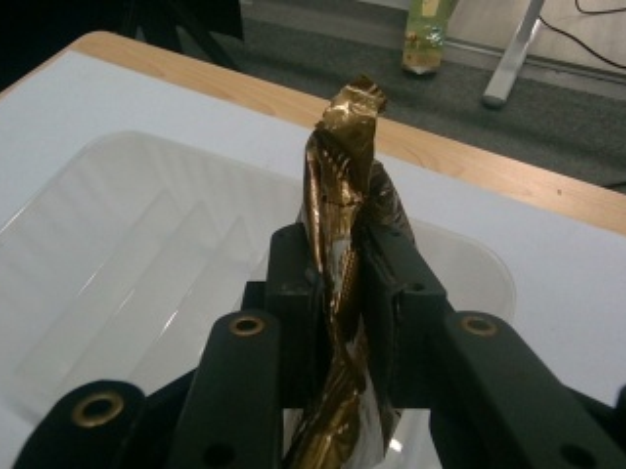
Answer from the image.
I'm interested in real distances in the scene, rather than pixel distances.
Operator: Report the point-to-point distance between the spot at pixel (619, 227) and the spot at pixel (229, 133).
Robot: 32.0 centimetres
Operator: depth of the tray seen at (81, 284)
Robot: 23.4 centimetres
